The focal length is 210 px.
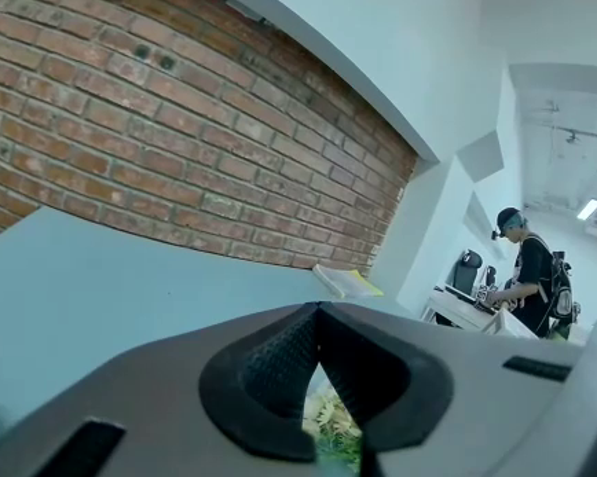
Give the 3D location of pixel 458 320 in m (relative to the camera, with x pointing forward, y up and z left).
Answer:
(0.959, -0.494, -0.866)

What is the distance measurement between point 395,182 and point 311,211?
469 mm

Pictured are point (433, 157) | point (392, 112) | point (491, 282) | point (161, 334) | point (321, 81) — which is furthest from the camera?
point (491, 282)

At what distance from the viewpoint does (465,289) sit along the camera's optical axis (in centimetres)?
181.8

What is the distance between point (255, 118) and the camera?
0.510m

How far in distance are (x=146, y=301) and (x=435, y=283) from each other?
4.318 feet

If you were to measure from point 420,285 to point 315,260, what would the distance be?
0.599m

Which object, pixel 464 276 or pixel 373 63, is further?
pixel 464 276

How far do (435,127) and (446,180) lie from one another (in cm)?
25.1

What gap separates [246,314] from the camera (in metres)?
0.437

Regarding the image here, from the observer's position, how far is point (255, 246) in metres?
0.674

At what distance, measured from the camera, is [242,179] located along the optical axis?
0.568m

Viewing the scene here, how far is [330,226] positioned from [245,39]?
2.237ft

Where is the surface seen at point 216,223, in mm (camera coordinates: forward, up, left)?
(584, 39, 237)

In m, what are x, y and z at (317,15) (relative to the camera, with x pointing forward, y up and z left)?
(0.327, 0.535, -0.036)

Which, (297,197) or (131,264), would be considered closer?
(131,264)

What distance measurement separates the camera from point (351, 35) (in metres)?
0.384

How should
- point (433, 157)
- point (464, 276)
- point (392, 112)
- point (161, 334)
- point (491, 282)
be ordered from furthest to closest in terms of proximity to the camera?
1. point (491, 282)
2. point (464, 276)
3. point (433, 157)
4. point (392, 112)
5. point (161, 334)

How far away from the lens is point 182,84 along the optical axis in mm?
390

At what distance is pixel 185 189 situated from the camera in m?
0.505

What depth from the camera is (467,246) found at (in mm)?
1857

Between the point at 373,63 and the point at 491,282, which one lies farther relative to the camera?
the point at 491,282

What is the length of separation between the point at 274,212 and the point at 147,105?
0.463m
